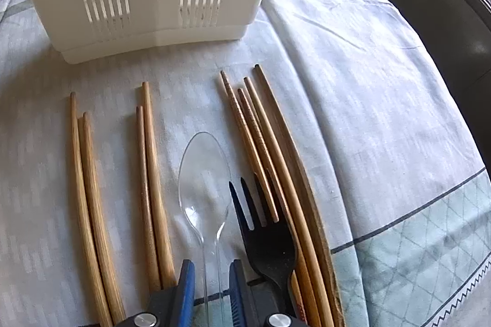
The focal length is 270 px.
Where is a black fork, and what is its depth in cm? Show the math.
Position in the image: (270, 249)
Opposite edges: (246, 254), (293, 240)
Span in the image = sqrt((293 - 246)^2 + (254 - 240)^2) = 49 px
Actual span: about 2.6 cm
Depth = focal length * actual span / span in the image = 270 * 2.6 / 49 = 14.3 cm
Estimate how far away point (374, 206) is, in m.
0.15
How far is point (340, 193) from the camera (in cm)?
15.3
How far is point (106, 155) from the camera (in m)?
0.14
